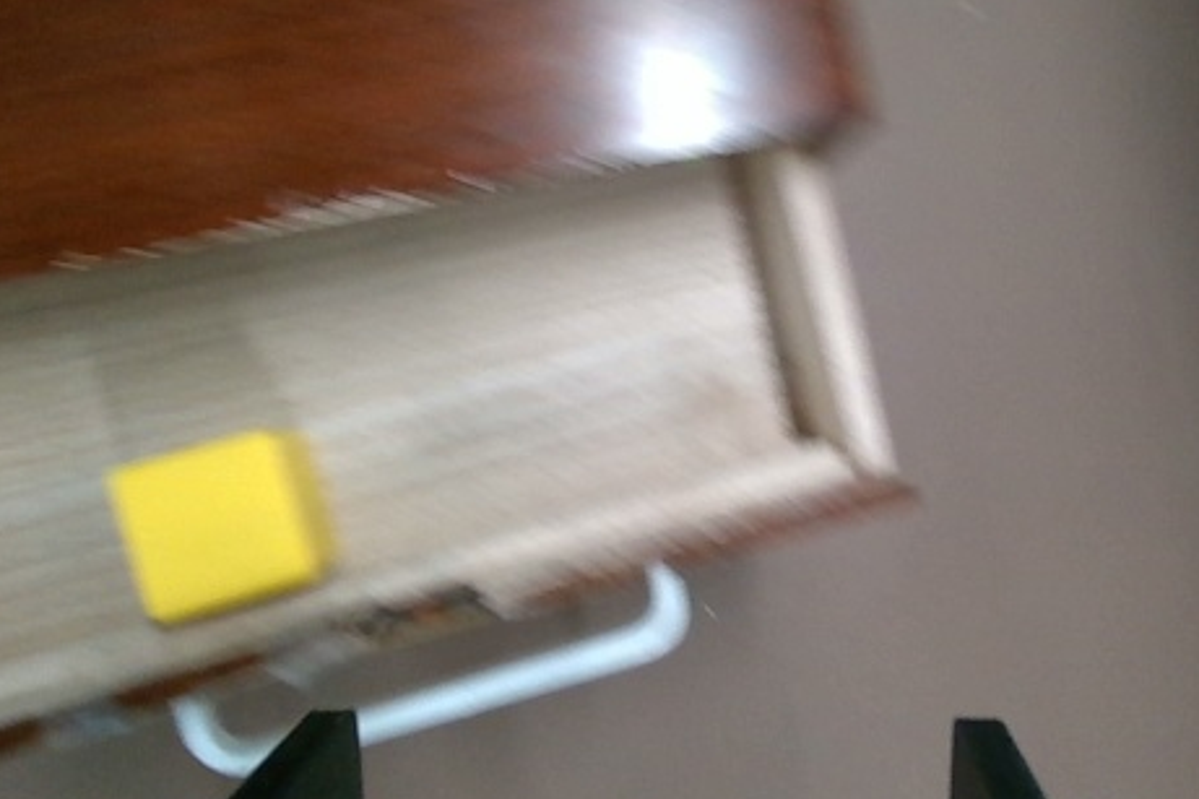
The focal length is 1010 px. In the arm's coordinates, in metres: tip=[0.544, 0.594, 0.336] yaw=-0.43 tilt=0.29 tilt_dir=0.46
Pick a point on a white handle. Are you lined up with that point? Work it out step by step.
White handle: pixel (612, 651)
Spot straight below the gripper: (580, 571)
Gap right in the picture ~ 0.007 m
Gap up in the picture ~ -0.019 m
Picture right, in the arm's axes = (cos(yaw), sin(yaw)) = (cos(-0.43), sin(-0.43)) = (0.909, -0.417)
Picture up, in the arm's axes = (-sin(yaw), cos(yaw)) = (0.417, 0.909)
Move = gap right * picture right + gap up * picture up = 0.007 * (0.909, -0.417) + (-0.019) * (0.417, 0.909) = (-0.002, -0.020) m
Target = tip + move = (0.544, 0.594) + (-0.002, -0.020) = (0.542, 0.574) m
Distance to move = sqrt((-0.002)**2 + (-0.020)**2) = 0.02010 m
Lined up (within 0.02 m)? 0.02010 >= 0.02, so no
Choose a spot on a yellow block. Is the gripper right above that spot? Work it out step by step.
Yellow block: pixel (224, 527)
Spot straight below the gripper: (580, 571)
Gap right in the picture ~ -0.119 m
Gap up in the picture ~ 0.030 m
Picture right, in the arm's axes = (cos(yaw), sin(yaw)) = (cos(-0.43), sin(-0.43)) = (0.909, -0.417)
Picture up, in the arm's axes = (-sin(yaw), cos(yaw)) = (0.417, 0.909)
Move = gap right * picture right + gap up * picture up = -0.119 * (0.909, -0.417) + 0.030 * (0.417, 0.909) = (-0.096, 0.077) m
Target = tip + move = (0.544, 0.594) + (-0.096, 0.077) = (0.448, 0.671) m
Distance to move = sqrt((-0.096)**2 + 0.077**2) = 0.123 m
Lined up (within 0.02 m)? 0.123 >= 0.02, so no
